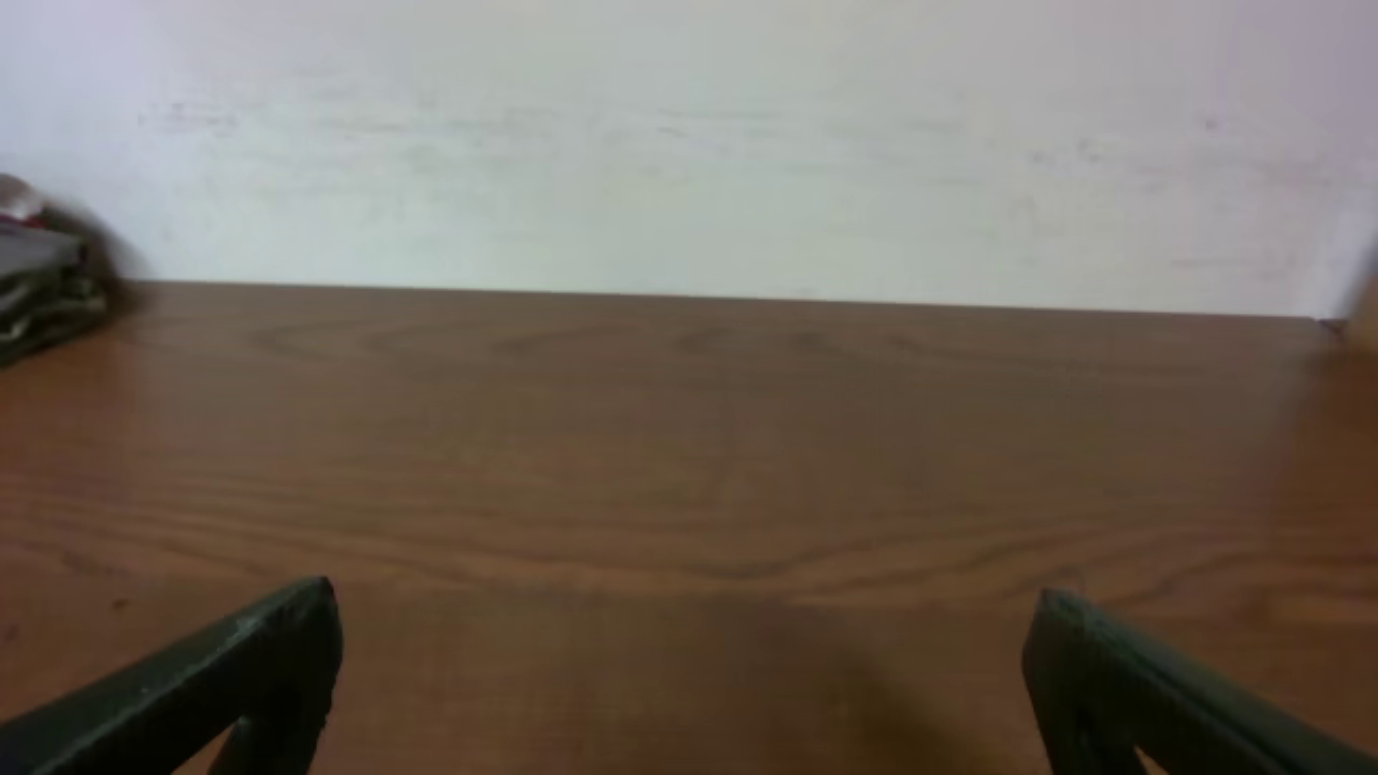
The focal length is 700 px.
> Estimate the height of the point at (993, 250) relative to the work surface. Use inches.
2.1
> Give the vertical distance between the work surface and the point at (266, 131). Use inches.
5.3
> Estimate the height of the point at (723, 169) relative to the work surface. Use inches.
4.4
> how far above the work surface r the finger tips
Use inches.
6.7
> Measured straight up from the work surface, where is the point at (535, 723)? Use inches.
0.0
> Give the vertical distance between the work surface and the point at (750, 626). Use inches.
0.0
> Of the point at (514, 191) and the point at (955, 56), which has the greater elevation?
point at (955, 56)
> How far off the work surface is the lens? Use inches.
9.8
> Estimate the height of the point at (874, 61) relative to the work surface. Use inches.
7.7
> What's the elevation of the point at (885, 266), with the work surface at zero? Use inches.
1.4
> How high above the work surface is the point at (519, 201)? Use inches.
3.2
